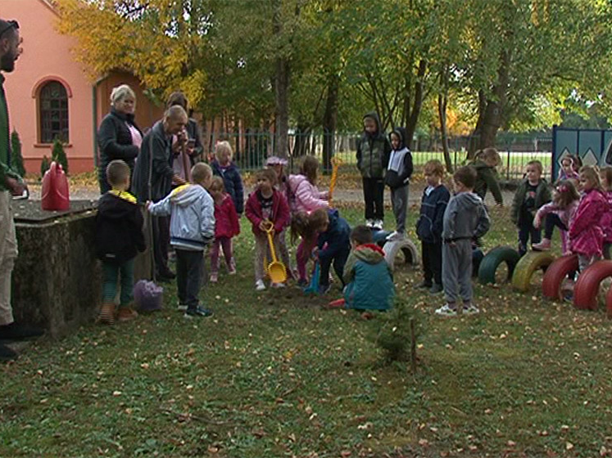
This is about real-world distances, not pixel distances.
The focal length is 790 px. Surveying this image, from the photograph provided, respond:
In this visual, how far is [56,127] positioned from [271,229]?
79.7 feet

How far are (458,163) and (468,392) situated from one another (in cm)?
2451

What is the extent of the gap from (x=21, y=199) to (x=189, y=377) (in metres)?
3.60

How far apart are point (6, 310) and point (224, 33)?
64.3ft

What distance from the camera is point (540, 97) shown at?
3596cm

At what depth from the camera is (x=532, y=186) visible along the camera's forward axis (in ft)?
32.2

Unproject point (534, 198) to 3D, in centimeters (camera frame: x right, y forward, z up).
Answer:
(286, 980, 38)

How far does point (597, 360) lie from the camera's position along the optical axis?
595 cm

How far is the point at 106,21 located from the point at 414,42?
11.6 metres

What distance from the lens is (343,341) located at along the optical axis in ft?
20.9

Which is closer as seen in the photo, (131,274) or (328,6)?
(131,274)

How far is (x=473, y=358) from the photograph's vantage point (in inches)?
231

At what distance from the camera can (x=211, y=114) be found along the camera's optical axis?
30.3 m

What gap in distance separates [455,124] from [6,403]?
55988 millimetres

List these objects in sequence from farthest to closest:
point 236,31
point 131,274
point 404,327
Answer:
point 236,31 → point 131,274 → point 404,327

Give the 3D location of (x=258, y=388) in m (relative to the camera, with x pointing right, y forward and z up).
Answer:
(-0.31, 5.15, -1.05)

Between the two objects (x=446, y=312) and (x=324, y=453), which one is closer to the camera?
(x=324, y=453)

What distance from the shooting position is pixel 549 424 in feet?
15.1

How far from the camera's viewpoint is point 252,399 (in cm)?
496

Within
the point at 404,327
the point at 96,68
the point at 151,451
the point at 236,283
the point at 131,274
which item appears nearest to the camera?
the point at 151,451

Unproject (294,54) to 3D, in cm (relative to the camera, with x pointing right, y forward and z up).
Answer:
(-37, 2536, 564)

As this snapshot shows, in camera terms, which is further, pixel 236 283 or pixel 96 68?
pixel 96 68

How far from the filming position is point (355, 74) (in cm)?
2506
